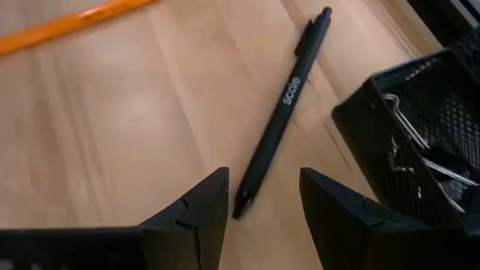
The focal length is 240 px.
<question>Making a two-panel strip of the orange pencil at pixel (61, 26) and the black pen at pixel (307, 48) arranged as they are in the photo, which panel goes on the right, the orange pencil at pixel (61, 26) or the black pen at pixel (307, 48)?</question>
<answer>The black pen.</answer>
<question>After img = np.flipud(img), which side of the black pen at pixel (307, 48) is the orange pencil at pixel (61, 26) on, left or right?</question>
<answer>Left.</answer>
